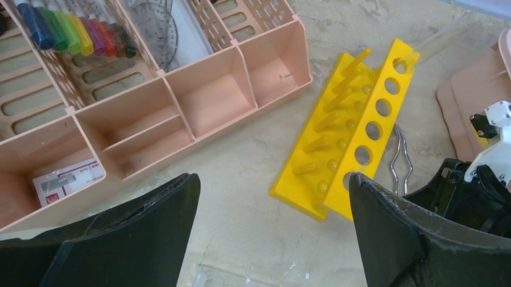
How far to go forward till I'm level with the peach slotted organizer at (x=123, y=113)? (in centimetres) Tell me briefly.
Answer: Estimated 12.6 centimetres.
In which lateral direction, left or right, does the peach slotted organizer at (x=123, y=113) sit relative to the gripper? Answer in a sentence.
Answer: For the peach slotted organizer at (x=123, y=113), it's left.
